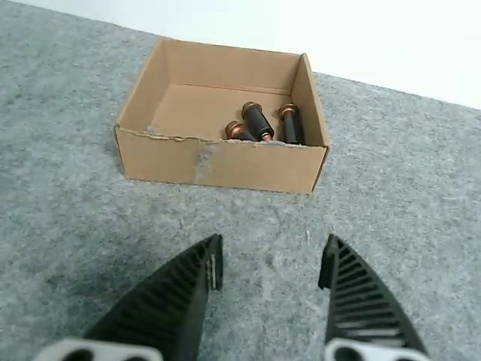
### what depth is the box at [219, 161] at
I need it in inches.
9.7 inches

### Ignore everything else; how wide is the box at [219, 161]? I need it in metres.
0.150 metres

